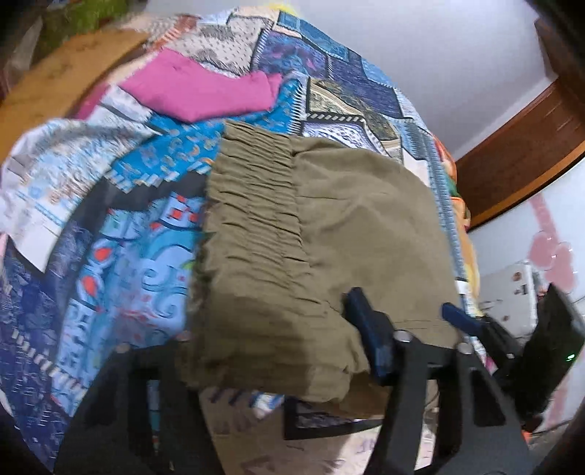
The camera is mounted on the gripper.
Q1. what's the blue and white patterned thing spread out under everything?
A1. It's a patchwork-style quilt or bedcover.

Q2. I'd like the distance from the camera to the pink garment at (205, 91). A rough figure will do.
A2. 277mm

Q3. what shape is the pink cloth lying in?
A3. It's roughly a flat rectangle, as if folded.

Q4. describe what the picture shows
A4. Black gripper fingers are at a bunched olive-brown garment on a blue patchwork bedcover, with a pink cloth lying further back.

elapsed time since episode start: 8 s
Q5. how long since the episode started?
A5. It's been 8 s since the episode started.

